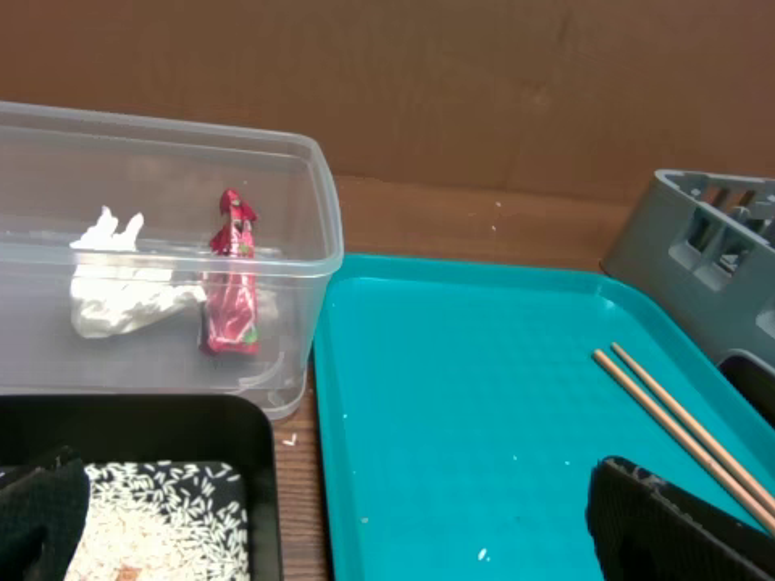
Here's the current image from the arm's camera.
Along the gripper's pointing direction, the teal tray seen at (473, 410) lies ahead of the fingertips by 196 millimeters.
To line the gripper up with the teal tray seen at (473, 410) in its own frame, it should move 85 millimeters right and 143 millimeters down.
